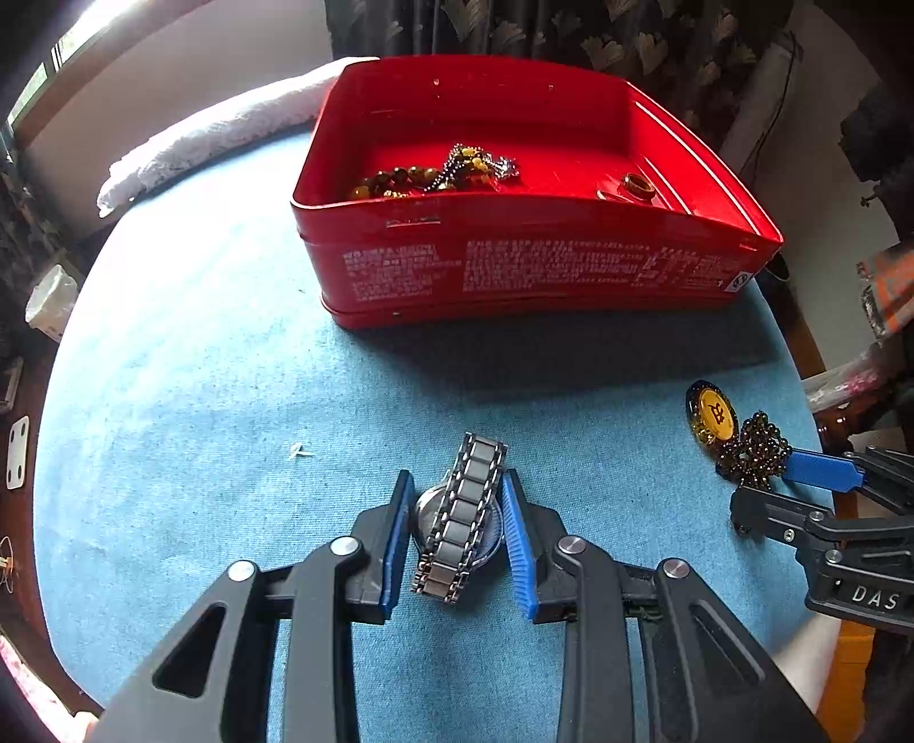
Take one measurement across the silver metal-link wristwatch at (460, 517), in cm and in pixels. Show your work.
Real span: about 1.6 cm
Edges: (438, 510), (484, 526)
Span in the image = sqrt((484 - 438)^2 + (526 - 510)^2) = 49 px
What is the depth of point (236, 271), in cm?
16.5
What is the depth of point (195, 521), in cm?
11.2
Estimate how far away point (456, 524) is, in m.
0.106
